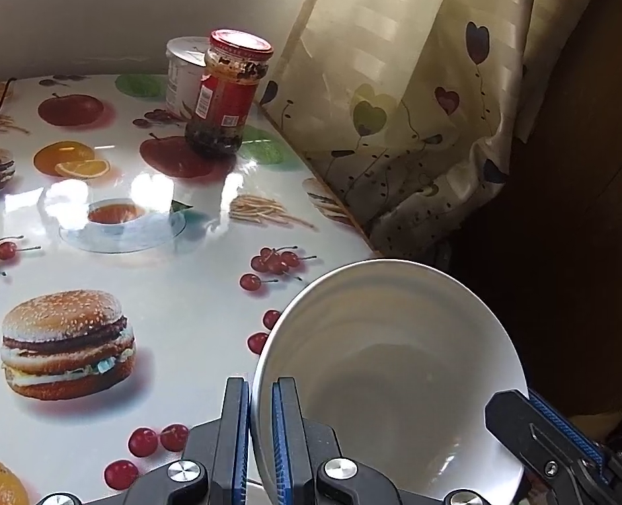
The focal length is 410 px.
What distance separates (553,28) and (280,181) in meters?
0.736

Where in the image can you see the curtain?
(423, 42)

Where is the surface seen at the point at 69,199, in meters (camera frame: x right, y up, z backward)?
(-0.211, 0.051, -0.311)

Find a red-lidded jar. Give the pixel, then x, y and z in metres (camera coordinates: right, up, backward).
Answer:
[229, 94], at (-0.077, 0.160, -0.382)

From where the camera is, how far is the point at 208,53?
0.362m

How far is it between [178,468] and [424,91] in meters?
0.661

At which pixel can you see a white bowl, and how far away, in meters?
(391, 372), 0.167 meters

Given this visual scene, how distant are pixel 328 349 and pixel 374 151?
0.490 m

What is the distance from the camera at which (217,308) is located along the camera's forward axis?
0.301m

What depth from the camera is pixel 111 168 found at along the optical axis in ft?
1.184

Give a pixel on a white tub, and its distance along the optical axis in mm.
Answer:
(186, 72), 420 mm

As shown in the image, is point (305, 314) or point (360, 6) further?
point (360, 6)

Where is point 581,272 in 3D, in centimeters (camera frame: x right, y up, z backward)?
(64.3, -3.2, -80.5)

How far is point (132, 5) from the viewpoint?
45.6 cm

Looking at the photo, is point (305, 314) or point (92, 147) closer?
point (305, 314)

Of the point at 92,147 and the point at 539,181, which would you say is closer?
the point at 92,147

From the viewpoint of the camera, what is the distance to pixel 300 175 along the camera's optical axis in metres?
0.475

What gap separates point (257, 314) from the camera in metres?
0.312

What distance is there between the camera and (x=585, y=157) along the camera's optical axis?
0.760 metres

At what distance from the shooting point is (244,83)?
37.8 centimetres

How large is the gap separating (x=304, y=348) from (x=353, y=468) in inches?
2.77
